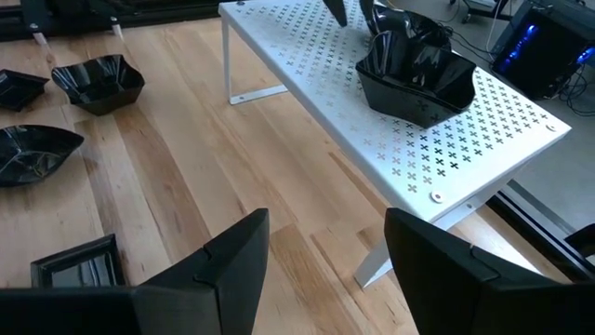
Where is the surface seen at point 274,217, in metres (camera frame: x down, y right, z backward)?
(0.054, -0.030, -0.331)

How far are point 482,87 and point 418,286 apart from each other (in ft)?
0.973

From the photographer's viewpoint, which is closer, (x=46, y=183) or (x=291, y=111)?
(x=46, y=183)

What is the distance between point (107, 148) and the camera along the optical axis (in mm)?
355

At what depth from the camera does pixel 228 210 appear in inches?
12.87

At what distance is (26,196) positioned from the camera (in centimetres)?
30.1

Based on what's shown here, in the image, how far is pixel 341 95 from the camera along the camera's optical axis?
0.855ft

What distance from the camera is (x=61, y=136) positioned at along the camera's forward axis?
32.9cm

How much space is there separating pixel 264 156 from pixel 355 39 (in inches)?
6.90

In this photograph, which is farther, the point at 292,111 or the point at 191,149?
the point at 292,111

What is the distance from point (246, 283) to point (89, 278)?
10.13 inches

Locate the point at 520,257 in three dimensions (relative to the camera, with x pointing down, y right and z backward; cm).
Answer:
(10.4, 25.2, -34.4)

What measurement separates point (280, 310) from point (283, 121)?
0.254 m

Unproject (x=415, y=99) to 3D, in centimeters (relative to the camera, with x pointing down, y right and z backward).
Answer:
(-5.0, 8.2, -22.0)

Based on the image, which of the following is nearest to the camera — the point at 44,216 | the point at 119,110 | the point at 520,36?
the point at 44,216

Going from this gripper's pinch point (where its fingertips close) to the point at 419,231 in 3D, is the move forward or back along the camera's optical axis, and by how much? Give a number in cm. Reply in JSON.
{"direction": "back", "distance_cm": 2.6}

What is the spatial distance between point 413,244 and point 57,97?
1.600ft

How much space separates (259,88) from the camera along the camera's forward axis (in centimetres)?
47.4

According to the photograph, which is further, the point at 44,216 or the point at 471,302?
the point at 44,216

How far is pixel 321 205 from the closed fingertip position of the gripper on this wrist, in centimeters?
24.4

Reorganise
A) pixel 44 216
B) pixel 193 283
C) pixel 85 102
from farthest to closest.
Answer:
1. pixel 85 102
2. pixel 44 216
3. pixel 193 283

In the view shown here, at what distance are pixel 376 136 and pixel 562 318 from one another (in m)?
0.197

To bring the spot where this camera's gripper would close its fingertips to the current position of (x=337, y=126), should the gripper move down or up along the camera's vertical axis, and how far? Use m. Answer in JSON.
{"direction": "up", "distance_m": 0.050}

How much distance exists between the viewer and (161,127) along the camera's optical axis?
39.0 centimetres

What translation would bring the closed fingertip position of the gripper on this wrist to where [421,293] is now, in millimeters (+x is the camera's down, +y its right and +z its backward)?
(15, 22, 28)

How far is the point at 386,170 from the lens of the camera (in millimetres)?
210

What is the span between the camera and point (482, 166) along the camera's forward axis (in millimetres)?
230
